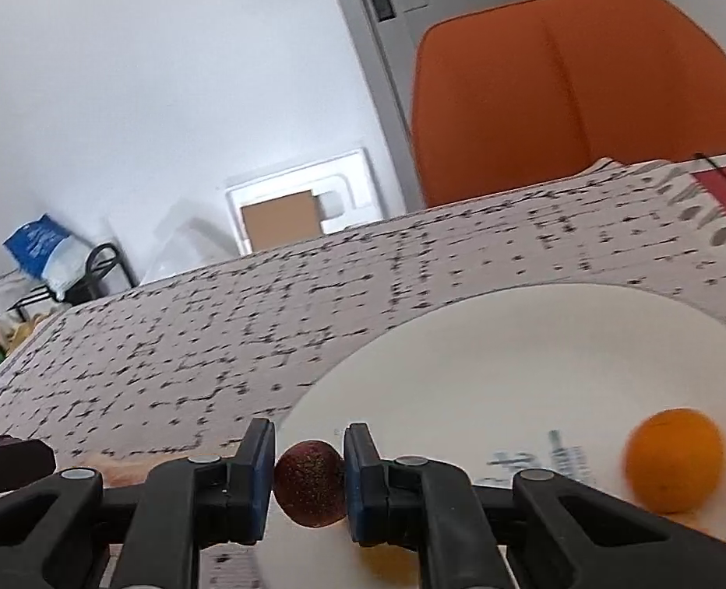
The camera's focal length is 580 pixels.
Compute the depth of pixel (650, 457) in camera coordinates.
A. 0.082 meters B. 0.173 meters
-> B.
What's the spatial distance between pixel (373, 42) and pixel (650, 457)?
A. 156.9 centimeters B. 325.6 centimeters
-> A.
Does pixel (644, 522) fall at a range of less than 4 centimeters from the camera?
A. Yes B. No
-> B.
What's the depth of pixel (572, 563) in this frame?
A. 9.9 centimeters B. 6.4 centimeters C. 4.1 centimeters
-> B.
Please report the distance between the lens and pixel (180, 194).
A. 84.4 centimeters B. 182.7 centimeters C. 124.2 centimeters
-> B.
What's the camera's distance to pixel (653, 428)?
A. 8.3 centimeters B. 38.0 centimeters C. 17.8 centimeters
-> C.
